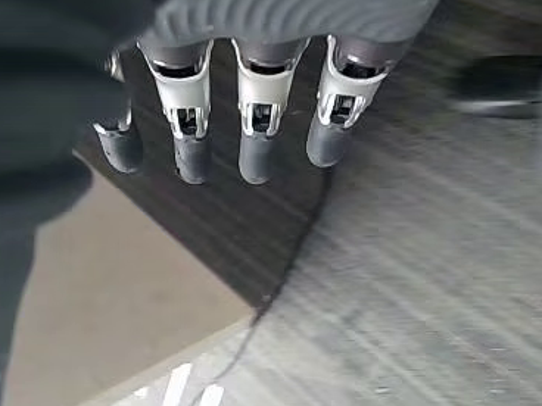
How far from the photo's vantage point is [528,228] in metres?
0.625

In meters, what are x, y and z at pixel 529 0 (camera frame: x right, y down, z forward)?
(0.286, -0.225, 0.580)

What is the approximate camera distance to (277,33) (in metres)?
0.118

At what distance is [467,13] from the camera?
2.031 ft

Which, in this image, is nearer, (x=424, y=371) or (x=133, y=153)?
(x=133, y=153)

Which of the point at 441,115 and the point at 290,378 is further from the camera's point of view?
the point at 290,378

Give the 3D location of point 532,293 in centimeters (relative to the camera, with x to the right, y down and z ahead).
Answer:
(32.9, 11.7, 63.3)

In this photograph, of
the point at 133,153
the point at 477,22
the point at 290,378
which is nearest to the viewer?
the point at 133,153

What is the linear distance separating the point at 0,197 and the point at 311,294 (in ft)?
2.706

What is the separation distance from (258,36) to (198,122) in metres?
0.073

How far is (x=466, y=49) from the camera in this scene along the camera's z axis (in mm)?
627

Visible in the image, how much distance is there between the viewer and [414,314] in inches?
28.92

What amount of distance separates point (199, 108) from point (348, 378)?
769 millimetres

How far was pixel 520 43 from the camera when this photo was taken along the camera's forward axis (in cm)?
59.3

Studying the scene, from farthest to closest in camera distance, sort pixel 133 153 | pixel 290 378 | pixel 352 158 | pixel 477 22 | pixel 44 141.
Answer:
1. pixel 290 378
2. pixel 352 158
3. pixel 477 22
4. pixel 133 153
5. pixel 44 141

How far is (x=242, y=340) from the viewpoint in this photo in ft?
3.300

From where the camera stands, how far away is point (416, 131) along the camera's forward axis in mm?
683

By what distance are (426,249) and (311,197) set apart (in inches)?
7.94

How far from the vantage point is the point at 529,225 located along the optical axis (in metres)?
0.623

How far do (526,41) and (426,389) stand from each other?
1.652 ft

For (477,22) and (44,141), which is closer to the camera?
(44,141)

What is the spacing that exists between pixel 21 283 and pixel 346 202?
725 mm

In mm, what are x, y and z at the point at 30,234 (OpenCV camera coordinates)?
(-33, 4, 61)
